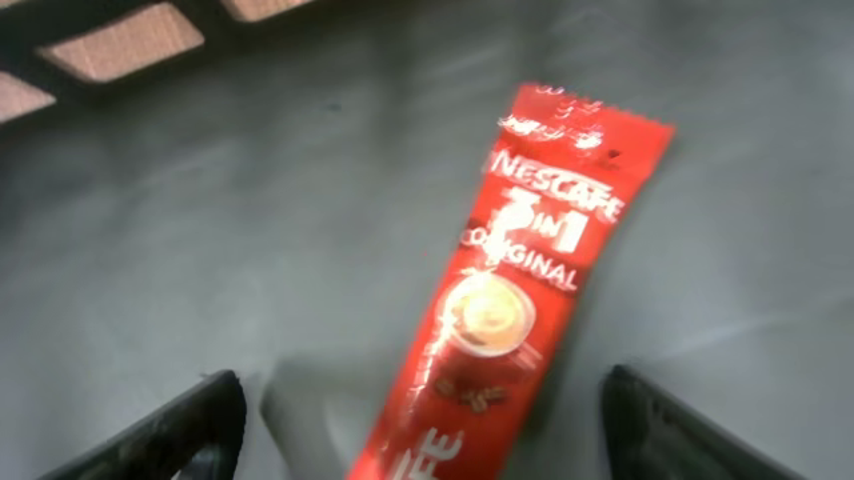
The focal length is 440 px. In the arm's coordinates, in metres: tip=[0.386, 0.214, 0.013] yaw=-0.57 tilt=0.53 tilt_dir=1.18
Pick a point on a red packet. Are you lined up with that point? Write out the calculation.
Red packet: pixel (577, 151)
Going straight down, the gripper lands at: (424, 393)
Error right in the picture ≈ 0.034 m
Error up in the picture ≈ 0.055 m
Picture right, in the arm's axes = (cos(yaw), sin(yaw)) = (cos(-0.57), sin(-0.57)) = (0.842, -0.540)
Picture up, in the arm's axes = (-sin(yaw), cos(yaw)) = (0.540, 0.842)
Move = error right * picture right + error up * picture up = 0.034 * (0.842, -0.540) + 0.055 * (0.540, 0.842) = (0.058, 0.028) m
Target = tip + move = (0.386, 0.214) + (0.058, 0.028) = (0.444, 0.242) m
Distance to move = sqrt(0.058^2 + 0.028^2) = 0.064 m
Lined up (within 0.02 m)? 0.064 >= 0.02, so no
